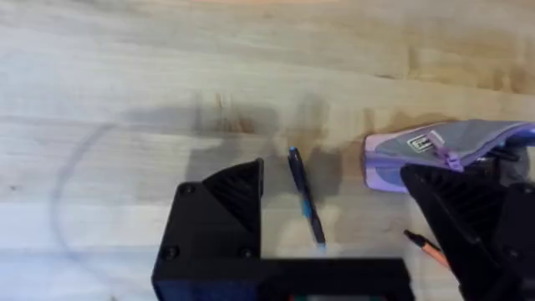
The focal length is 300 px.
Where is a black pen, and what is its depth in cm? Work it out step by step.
Pixel: (305, 195)
Edges: (291, 147), (321, 248)
Size in the image = sqrt((321 - 291)**2 + (248 - 147)**2) = 105 px
Actual size ~ 13.5 cm
Distance = focal length * actual size / size in the image = 300 * 13.5 / 105 = 38.6 cm
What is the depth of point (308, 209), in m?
0.378
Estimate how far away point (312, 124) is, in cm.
39.2
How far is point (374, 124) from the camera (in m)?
0.413
